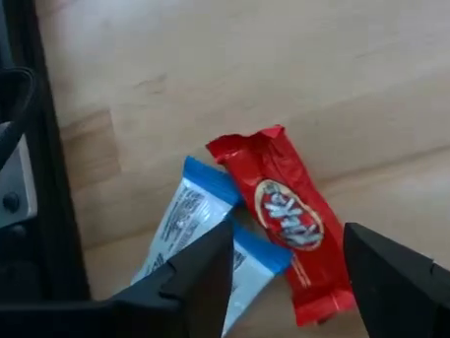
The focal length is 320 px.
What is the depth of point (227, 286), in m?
0.09
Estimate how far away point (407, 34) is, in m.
0.14
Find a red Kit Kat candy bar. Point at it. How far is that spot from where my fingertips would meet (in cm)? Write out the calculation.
Where the fingertips would meet: at (290, 235), depth ≈ 11.0 cm
Red Kit Kat candy bar: at (259, 157), depth ≈ 13.4 cm
Ahead = object depth - fingertip depth = 13.4 - 11.0 = 2.4 cm
Right of the fingertips ≈ -1.1 cm
Down from the fingertips ≈ -2.9 cm
Straight-line distance = √(ahead² + right² + down²) = √(2.4² + (-1.1)² + (-2.9)²) = 3.9 cm
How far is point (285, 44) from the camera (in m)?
0.15
